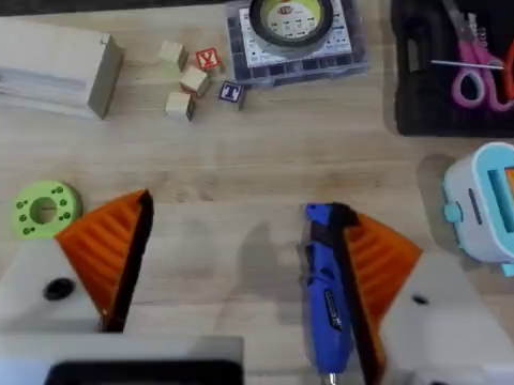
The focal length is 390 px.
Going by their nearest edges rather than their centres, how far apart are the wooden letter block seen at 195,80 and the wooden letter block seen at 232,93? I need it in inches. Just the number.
1
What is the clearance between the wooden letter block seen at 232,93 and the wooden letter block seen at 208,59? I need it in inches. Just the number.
1
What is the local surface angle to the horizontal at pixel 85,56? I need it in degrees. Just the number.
1
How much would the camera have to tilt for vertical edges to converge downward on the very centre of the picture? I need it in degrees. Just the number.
13
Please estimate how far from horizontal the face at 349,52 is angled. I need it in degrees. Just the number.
8
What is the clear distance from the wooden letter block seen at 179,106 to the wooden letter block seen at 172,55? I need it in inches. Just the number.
2
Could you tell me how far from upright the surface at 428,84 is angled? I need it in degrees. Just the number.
80
